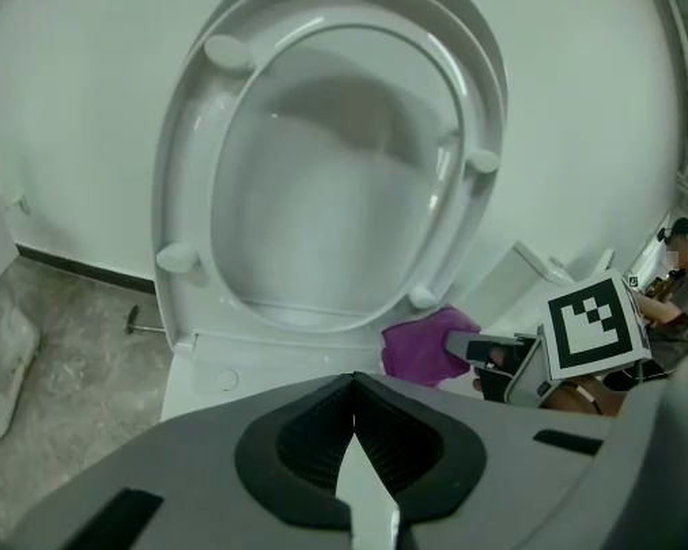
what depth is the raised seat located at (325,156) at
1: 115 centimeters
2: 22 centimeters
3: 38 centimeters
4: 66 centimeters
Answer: 2
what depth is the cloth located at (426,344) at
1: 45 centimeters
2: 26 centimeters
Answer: 2
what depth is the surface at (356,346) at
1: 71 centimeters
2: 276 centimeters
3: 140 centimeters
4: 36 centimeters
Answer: 4
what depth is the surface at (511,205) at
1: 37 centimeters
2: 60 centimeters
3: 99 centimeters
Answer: 2
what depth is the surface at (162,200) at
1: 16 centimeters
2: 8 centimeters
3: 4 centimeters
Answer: 1
